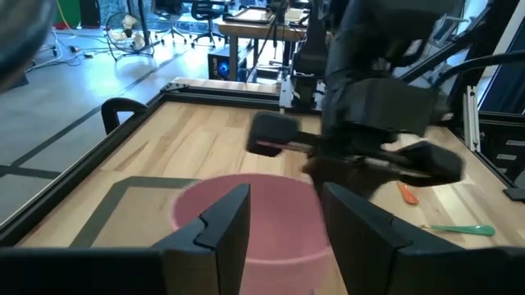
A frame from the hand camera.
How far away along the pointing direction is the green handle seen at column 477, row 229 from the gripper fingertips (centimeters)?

22.7

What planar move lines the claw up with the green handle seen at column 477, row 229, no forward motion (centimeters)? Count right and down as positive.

30.1, 18.7

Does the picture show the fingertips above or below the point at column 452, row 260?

above

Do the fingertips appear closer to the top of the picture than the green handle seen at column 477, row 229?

yes

